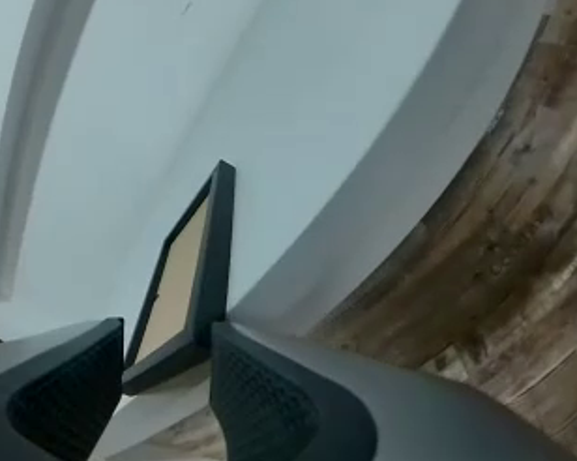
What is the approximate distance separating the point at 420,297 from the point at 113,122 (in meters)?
1.204

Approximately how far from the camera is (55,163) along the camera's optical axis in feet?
3.023

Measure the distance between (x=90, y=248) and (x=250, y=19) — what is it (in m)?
1.308

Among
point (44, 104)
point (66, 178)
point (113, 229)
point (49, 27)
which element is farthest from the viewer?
point (113, 229)

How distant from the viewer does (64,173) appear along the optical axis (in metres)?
0.958

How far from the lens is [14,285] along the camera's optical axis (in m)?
1.315

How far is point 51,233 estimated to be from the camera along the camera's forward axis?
1129 mm

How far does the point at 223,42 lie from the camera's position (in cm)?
82.7

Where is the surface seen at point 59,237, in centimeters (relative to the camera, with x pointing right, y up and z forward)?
(-117.2, -7.3, 115.1)

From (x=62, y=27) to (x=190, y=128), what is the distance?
2.091 ft

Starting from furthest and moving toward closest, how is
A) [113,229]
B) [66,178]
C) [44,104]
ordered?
[113,229], [66,178], [44,104]

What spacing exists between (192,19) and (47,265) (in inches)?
60.69

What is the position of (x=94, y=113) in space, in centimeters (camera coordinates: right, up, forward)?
(-72.2, 45.4, 84.7)

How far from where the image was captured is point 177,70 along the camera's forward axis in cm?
84.1

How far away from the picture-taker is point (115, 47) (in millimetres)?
732

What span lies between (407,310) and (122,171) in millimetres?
1143

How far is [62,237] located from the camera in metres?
1.156

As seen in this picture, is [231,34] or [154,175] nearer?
[231,34]

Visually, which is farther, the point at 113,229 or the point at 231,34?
the point at 113,229

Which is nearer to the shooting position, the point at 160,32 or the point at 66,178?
the point at 160,32

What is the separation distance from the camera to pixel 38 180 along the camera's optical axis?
3.103ft

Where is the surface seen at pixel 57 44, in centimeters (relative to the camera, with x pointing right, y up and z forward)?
(-79.3, 69.3, 65.1)

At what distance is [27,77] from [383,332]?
60.35 inches
